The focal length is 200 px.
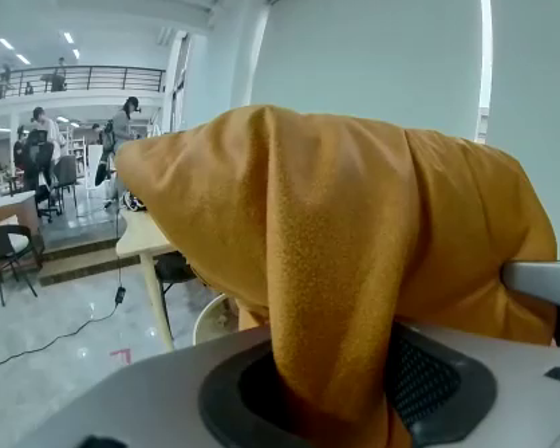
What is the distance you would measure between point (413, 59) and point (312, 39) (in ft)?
2.338

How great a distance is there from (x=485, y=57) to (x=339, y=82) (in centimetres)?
72.3

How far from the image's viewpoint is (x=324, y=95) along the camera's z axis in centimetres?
102.4

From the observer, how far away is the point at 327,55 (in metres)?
0.959

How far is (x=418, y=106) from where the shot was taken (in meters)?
0.649

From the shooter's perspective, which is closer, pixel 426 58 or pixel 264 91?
pixel 426 58

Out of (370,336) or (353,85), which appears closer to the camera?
(370,336)

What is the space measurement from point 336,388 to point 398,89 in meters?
1.052

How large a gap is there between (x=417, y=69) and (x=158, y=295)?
60.98 inches

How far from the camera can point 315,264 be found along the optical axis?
0.231 ft

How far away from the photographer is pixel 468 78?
0.454 meters

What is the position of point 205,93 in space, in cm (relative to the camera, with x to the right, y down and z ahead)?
(-84.4, -134.3, 196.1)

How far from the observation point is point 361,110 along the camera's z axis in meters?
0.870

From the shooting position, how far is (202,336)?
771 mm

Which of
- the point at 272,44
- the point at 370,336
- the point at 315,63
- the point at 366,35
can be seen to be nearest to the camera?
the point at 370,336

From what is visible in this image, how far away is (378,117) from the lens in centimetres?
80.6

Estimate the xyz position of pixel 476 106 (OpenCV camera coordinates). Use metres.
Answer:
(0.706, -0.467, 0.462)

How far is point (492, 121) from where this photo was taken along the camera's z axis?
405 millimetres

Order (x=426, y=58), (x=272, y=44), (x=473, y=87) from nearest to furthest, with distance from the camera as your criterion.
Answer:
(x=473, y=87) < (x=426, y=58) < (x=272, y=44)

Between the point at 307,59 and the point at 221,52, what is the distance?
1093mm

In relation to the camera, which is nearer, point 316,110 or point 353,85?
point 353,85

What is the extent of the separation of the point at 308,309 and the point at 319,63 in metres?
1.380

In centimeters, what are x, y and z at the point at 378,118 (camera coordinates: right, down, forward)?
(43.9, -50.8, 80.8)
